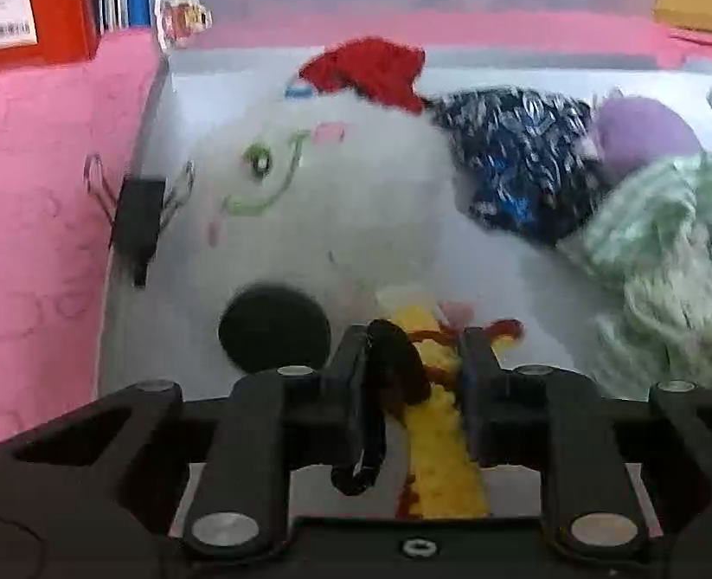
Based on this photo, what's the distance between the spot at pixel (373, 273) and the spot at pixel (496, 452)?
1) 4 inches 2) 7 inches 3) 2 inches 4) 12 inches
1)
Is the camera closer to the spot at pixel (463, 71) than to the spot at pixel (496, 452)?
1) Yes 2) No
2)
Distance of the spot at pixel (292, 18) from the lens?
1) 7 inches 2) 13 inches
2)
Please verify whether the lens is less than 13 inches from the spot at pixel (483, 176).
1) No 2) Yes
2)
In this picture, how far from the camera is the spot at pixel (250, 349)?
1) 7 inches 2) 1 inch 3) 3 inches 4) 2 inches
1)
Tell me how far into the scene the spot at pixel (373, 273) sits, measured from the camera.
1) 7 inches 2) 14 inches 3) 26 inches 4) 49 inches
1)
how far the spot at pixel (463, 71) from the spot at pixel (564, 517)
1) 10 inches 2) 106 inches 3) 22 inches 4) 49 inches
1)
